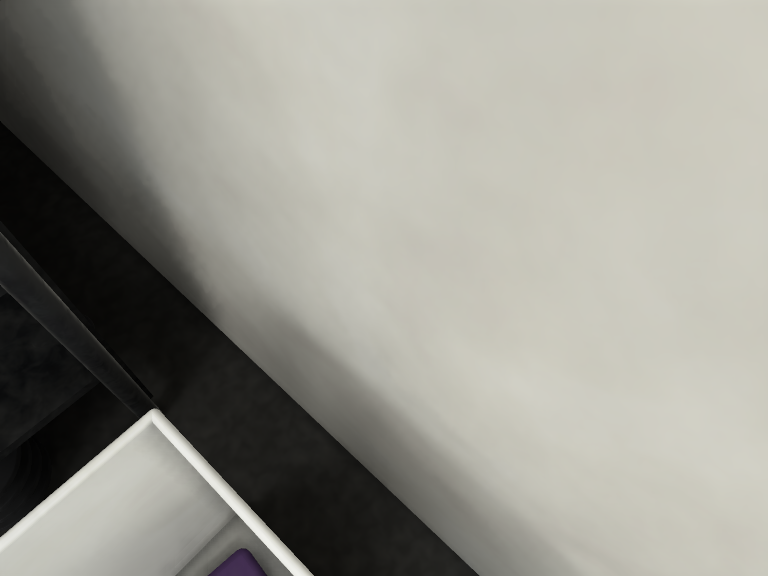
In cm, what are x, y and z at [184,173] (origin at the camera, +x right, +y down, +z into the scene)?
(-36.3, -20.8, 103.3)

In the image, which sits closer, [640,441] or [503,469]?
[640,441]

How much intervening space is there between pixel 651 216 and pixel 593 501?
483mm

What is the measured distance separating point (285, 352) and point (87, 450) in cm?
71.3

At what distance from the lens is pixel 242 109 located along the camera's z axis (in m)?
0.70

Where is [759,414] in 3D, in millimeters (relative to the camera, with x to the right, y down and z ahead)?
(285, 96, 431)

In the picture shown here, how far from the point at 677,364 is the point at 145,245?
65.62 inches

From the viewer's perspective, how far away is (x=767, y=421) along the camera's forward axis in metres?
0.43

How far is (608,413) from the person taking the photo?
1.884 ft

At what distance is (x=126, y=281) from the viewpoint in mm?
1907

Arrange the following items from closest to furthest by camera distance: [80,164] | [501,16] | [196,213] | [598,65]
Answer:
[598,65]
[501,16]
[196,213]
[80,164]

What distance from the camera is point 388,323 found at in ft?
2.70

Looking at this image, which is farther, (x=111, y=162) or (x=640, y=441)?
(x=111, y=162)

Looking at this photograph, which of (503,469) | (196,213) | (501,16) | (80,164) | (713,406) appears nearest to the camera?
(501,16)

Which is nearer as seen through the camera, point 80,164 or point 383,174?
point 383,174

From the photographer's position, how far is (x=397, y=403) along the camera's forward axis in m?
1.04

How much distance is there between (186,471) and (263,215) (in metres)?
0.53

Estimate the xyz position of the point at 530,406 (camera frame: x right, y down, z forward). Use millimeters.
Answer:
(176, 142, 682)

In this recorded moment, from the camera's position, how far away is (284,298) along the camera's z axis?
110.5cm

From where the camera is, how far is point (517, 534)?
1045 mm

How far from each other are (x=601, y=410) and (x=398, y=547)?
112.9cm

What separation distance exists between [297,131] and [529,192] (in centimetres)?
30.6

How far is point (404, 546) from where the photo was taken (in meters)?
1.54
